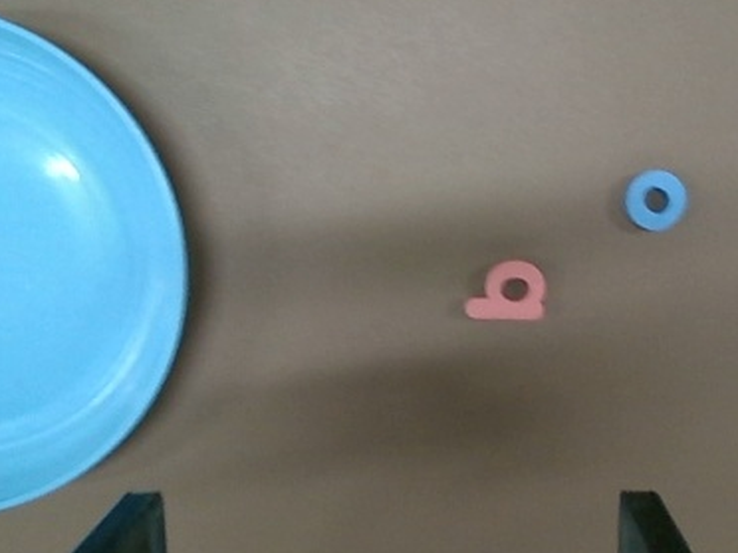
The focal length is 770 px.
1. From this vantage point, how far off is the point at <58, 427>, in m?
0.328 meters.
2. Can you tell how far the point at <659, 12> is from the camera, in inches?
11.9 inches.
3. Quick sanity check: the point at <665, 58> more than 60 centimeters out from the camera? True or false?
False.
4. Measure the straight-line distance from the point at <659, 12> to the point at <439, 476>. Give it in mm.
218 millimeters.
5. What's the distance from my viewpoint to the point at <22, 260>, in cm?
32.2 centimeters.
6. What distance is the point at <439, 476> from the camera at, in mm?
339 millimeters.
